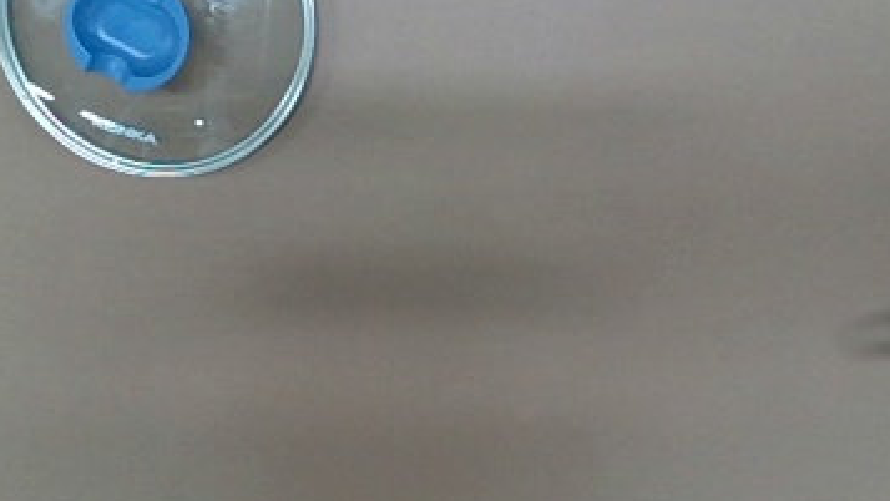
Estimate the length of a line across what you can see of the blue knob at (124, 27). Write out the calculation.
Physical size ≈ 6.0 cm
Endpoints: (70, 2), (185, 56)
Size in the image = √((185 - 70)² + (56 - 2)²) = 127 px
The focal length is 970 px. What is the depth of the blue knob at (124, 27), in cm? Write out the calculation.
Depth = focal length · physical size / size in the image = 970 · 6.0 / 127 = 45.8 cm
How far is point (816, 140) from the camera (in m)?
0.544
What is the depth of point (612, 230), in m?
0.556
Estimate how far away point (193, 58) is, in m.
0.522
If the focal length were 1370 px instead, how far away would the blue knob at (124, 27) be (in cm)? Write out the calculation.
Depth = focal length · physical size / size in the image = 1370 · 6.0 / 127 = 64.7 cm
